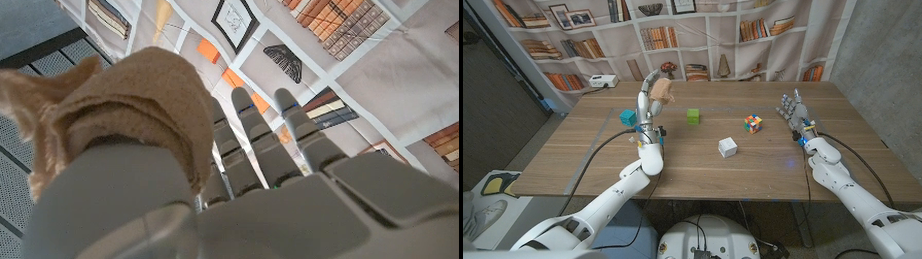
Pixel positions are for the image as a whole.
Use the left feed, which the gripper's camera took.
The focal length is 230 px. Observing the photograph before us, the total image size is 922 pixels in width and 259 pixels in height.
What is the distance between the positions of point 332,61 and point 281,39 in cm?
11.7

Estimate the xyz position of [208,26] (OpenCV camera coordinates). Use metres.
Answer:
(-0.056, -0.241, 0.587)

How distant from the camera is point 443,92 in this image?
45.6 cm

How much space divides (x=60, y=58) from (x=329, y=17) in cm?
158.1

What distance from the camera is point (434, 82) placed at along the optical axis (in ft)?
1.491

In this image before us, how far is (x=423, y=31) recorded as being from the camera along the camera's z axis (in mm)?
425

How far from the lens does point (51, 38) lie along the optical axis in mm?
1408

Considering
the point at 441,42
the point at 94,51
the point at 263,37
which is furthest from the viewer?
the point at 94,51

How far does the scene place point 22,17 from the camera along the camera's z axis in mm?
1124

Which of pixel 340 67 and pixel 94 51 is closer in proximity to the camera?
pixel 340 67

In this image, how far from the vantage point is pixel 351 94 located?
52.7 centimetres

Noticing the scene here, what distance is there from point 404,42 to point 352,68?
9.0 cm

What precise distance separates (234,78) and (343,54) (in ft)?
0.866

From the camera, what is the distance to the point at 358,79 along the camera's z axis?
0.507 metres

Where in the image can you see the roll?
(125, 111)

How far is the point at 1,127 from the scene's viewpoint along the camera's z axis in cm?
108.5

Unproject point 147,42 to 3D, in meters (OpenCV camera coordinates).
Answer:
(-0.258, -0.248, 0.707)

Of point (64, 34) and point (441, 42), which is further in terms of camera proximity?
point (64, 34)
